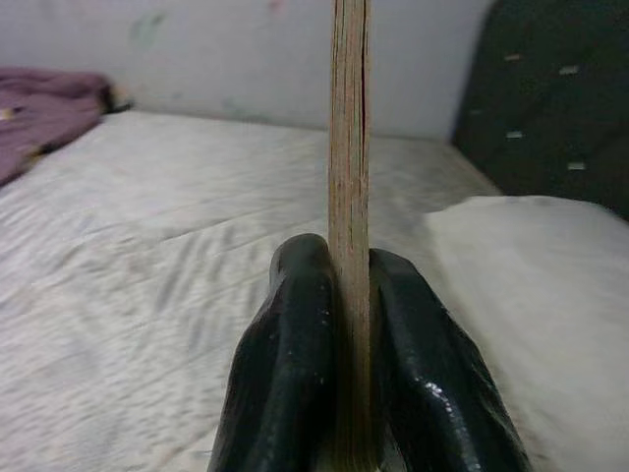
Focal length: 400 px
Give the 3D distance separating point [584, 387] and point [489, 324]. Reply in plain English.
That's roughly 167 millimetres.
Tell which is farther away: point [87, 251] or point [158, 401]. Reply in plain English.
It would be point [87, 251].
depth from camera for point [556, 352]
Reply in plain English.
479 millimetres or so.
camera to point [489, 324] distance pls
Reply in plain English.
596 millimetres.
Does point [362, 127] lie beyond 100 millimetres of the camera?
no
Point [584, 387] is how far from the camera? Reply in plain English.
Close to 436 millimetres.
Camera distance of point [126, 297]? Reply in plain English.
619 millimetres or so.
